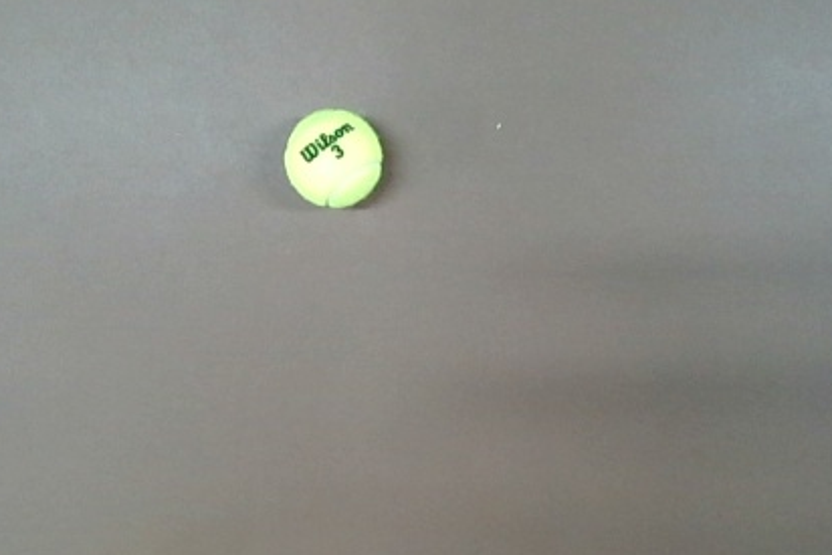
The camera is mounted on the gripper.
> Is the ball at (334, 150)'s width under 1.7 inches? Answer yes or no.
no
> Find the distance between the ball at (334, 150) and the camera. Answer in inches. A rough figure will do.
21
